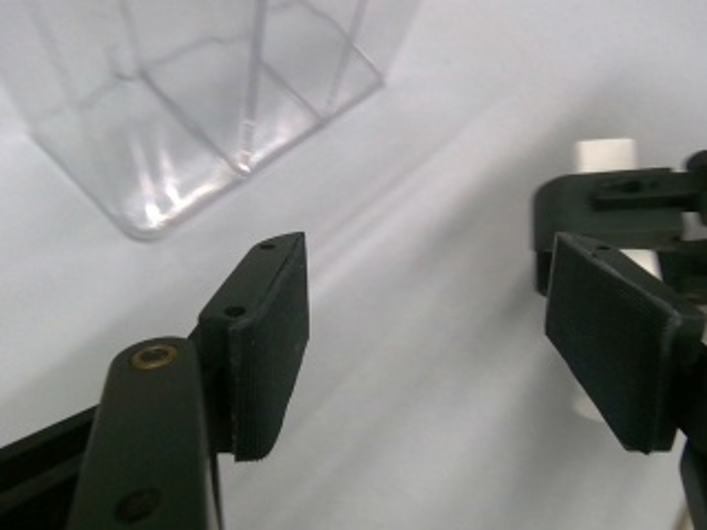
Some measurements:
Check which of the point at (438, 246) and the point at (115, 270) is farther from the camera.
the point at (438, 246)
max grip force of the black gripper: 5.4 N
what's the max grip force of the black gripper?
5.4 N
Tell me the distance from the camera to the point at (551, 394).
approximately 18.0 cm
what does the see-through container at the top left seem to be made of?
clear plastic
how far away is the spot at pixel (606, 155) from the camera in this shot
approximately 15.9 cm
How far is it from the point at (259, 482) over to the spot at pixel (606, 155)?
approximately 15.6 cm
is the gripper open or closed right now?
it's open
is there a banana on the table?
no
